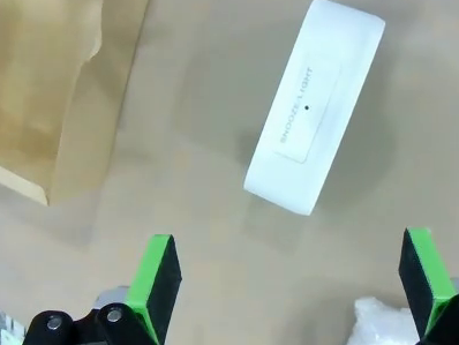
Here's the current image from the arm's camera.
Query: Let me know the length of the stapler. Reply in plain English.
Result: I can't tell, because I don't see any stapler.
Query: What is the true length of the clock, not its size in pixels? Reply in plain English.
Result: 12.9 cm or so.
